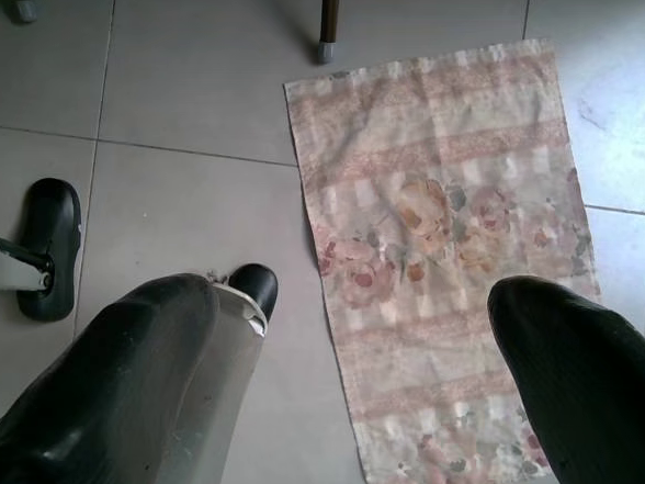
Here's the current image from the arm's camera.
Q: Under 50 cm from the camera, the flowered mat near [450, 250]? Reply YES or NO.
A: NO
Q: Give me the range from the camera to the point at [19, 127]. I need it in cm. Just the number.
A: 61.3
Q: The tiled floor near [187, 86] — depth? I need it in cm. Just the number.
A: 61.9
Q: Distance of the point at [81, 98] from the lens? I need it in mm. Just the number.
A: 614
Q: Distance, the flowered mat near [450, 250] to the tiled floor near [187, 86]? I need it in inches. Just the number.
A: 17.4
